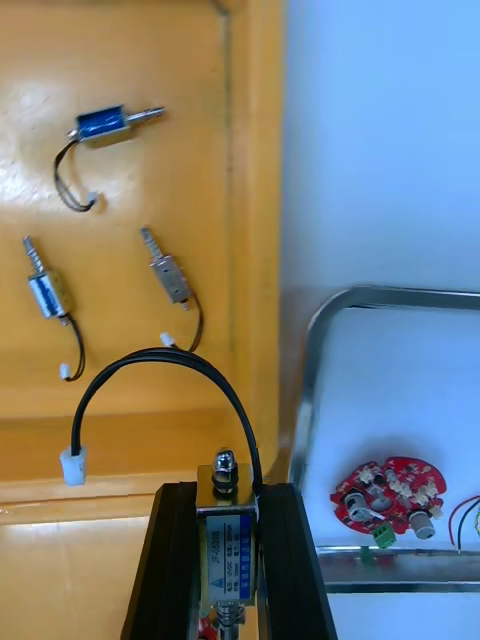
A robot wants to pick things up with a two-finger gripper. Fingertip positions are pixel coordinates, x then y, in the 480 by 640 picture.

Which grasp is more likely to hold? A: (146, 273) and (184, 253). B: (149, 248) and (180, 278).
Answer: A

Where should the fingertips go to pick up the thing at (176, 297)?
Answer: [[143, 278], [191, 253]]

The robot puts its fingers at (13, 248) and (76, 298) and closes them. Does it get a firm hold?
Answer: No

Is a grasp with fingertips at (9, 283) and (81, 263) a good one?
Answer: Yes

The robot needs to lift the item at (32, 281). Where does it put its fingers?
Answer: [[19, 286], [73, 268]]

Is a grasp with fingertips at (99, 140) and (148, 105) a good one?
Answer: No

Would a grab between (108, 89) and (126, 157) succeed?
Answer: Yes

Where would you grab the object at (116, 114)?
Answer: [[114, 90], [132, 153]]

